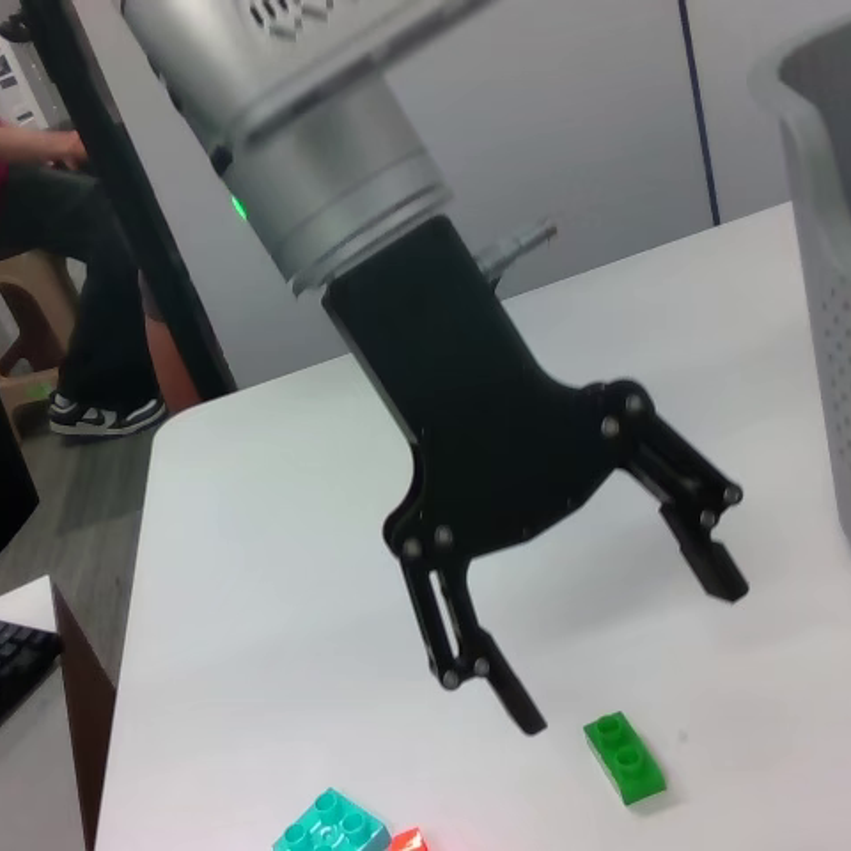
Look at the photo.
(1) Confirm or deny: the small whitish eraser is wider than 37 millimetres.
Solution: This photo doesn't show any small whitish eraser.
(2) At which pixel can you see a small green studded plastic block, and how far away, in mm?
Solution: x=630, y=754, 368 millimetres
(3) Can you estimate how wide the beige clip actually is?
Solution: I don't see any beige clip in this image.
